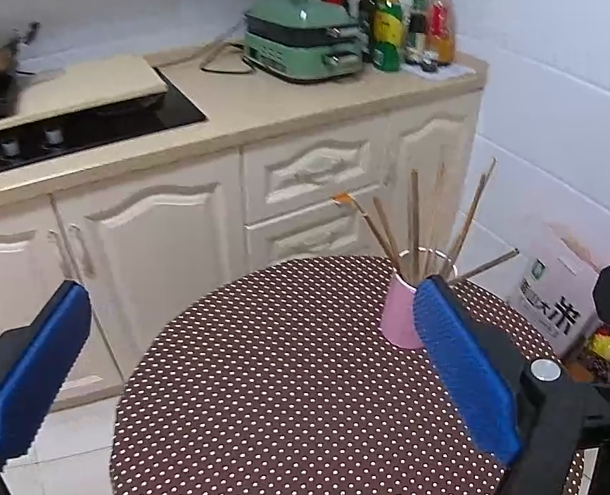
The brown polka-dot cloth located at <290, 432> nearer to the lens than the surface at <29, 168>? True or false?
True.
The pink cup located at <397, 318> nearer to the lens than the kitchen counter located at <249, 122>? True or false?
True.
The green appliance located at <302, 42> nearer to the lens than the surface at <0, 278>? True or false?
False.
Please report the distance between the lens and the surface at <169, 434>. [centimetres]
44.3cm.
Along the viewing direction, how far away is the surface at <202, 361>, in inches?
20.7in.
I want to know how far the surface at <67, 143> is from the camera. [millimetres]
776mm.
